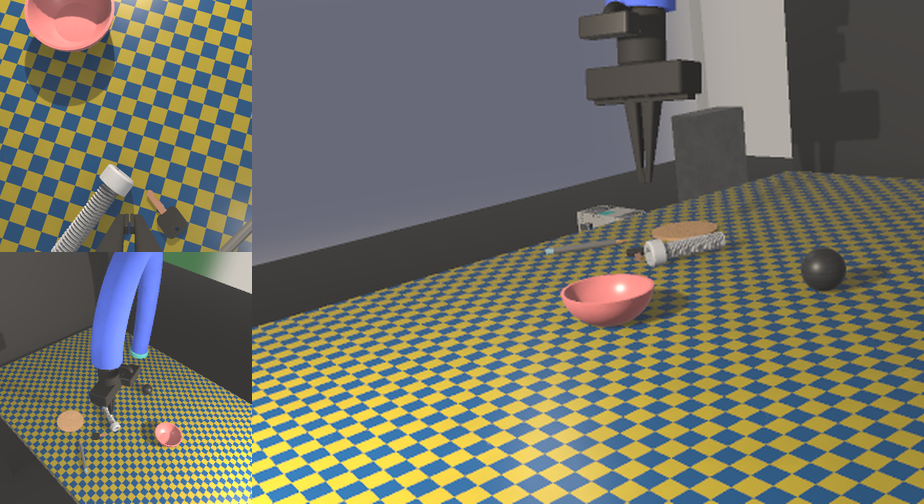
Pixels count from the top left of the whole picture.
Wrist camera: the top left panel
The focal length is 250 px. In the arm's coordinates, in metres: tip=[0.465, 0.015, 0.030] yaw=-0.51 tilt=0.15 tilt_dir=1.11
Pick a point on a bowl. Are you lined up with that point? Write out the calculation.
Bowl: pixel (69, 9)
Spot straight below the gripper: (130, 192)
Error right in the picture ≈ -0.071 m
Error up in the picture ≈ 0.196 m
Picture right, in the arm's axes = (cos(yaw), sin(yaw)) = (cos(-0.51), sin(-0.51)) = (0.873, -0.488)
Picture up, in the arm's axes = (-sin(yaw), cos(yaw)) = (0.488, 0.873)
Move = error right × picture right + error up × picture up = -0.071 × (0.873, -0.488) + 0.196 × (0.488, 0.873) = (0.034, 0.206) m
New position = tip + move = (0.465, 0.015) + (0.034, 0.206) = (0.499, 0.221) m
Length of the move = √(0.034² + 0.206²) = 0.209 m
Lined up (within 0.02 m)? 0.209 ≥ 0.02, so no
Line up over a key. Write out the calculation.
Key: pixel (168, 218)
Spot straight below the gripper: (130, 192)
Error right in the picture ≈ 0.038 m
Error up in the picture ≈ -0.023 m
Picture right, in the arm's axes = (cos(yaw), sin(yaw)) = (cos(-0.51), sin(-0.51)) = (0.873, -0.488)
Picture up, in the arm's axes = (-sin(yaw), cos(yaw)) = (0.488, 0.873)
Move = error right × picture right + error up × picture up = 0.038 × (0.873, -0.488) + (-0.023) × (0.488, 0.873) = (0.022, -0.039) m
New position = tip + move = (0.465, 0.015) + (0.022, -0.039) = (0.487, -0.024) m
Length of the move = √(0.022² + (-0.039)²) = 0.045 m
Lined up before the move (within 0.02 m)? 0.045 ≥ 0.02, so no
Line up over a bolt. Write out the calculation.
Bolt: pixel (92, 213)
Spot straight below the gripper: (130, 192)
Error right in the picture ≈ -0.035 m
Error up in the picture ≈ -0.015 m
Picture right, in the arm's axes = (cos(yaw), sin(yaw)) = (cos(-0.51), sin(-0.51)) = (0.873, -0.488)
Picture up, in the arm's axes = (-sin(yaw), cos(yaw)) = (0.488, 0.873)
Move = error right × picture right + error up × picture up = -0.035 × (0.873, -0.488) + (-0.015) × (0.488, 0.873) = (-0.038, 0.004) m
New position = tip + move = (0.465, 0.015) + (-0.038, 0.004) = (0.427, 0.019) m
Length of the move = √((-0.038)² + 0.004²) = 0.038 m
Lined up before the move (within 0.02 m)? 0.038 ≥ 0.02, so no
